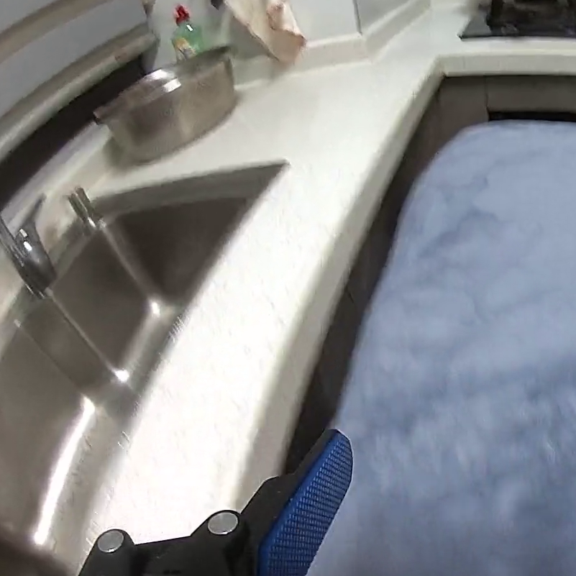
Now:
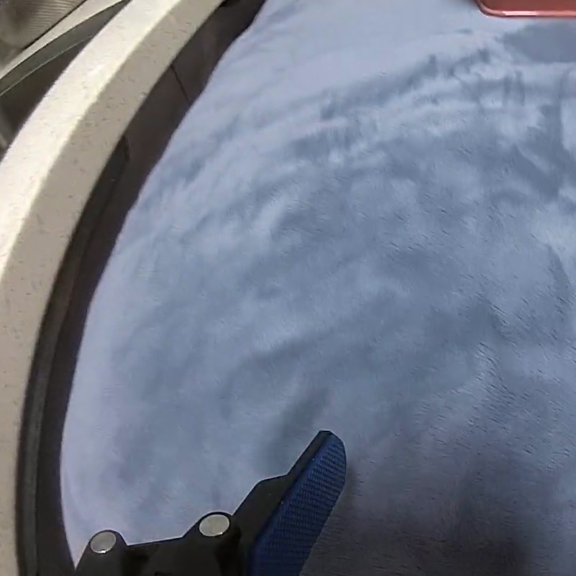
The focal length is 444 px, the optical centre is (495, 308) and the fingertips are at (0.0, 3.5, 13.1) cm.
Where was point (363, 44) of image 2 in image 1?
[544, 309]
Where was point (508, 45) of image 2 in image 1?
out of view
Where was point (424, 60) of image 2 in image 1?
out of view
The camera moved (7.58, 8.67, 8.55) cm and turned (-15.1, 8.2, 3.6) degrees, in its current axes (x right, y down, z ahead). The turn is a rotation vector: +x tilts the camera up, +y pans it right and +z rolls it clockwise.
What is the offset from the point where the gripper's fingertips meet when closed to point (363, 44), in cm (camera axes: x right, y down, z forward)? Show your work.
Same point in image 1: (544, 309)
Lens distortion: too large to triangulate
Depth ≈ 25.3 cm
Right of the camera ≈ -9.0 cm
Down from the camera ≈ -17.9 cm
Offset = (right, down, depth) - fingertips = (-9.0, -17.9, 25.3) - (0.0, 3.5, 13.1) = (-9.0, -21.4, 12.2) cm
Between the fingers? no
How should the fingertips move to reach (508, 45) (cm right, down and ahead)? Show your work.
Same point in image 1: out of view, so can't triangulate
Depth ≈ 25.2 cm
Right of the camera ≈ 0.8 cm
Down from the camera ≈ -17.1 cm
Offset = (right, down, depth) - fingertips = (0.8, -17.1, 25.2) - (0.0, 3.5, 13.1) = (0.8, -20.6, 12.1) cm
Between the fingers? no
